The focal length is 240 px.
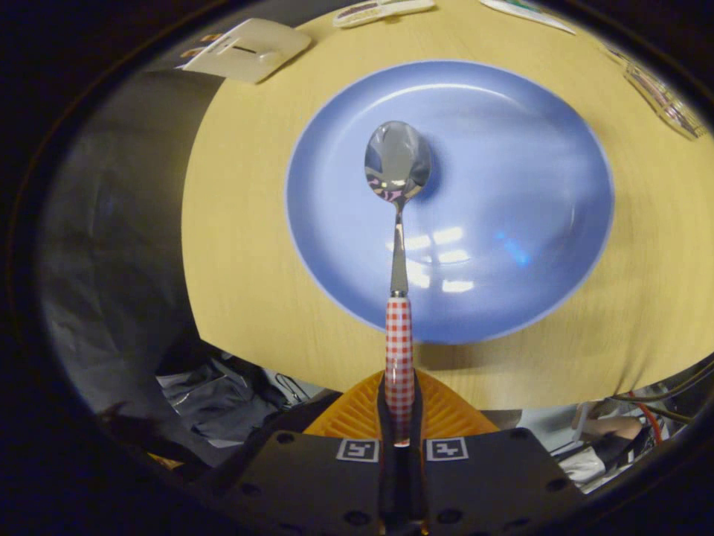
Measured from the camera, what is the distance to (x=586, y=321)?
10.5cm

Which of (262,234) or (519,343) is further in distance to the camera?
(262,234)

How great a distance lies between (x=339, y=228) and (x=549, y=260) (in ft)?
0.472

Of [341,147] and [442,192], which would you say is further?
[341,147]

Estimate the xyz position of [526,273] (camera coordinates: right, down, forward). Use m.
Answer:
(0.098, 0.003, 0.118)

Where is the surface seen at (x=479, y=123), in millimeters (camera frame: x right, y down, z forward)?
(76, -116, 122)

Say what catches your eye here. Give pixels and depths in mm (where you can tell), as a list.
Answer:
- cream flat box (248, 48)
- light wooden table (665, 260)
- blue plate (516, 186): 119 mm
- spoon (398, 223)

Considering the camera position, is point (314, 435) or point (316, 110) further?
point (316, 110)

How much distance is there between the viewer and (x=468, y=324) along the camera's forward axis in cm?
12.9

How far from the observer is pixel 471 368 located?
0.148 m

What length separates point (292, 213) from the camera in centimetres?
17.5

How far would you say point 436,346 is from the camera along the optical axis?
0.159 m

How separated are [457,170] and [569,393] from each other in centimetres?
21.2

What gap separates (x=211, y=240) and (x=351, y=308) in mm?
261

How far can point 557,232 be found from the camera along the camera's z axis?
106 mm

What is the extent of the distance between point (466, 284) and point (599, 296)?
9.9cm

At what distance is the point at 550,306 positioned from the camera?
9.7cm

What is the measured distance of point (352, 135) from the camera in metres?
0.167
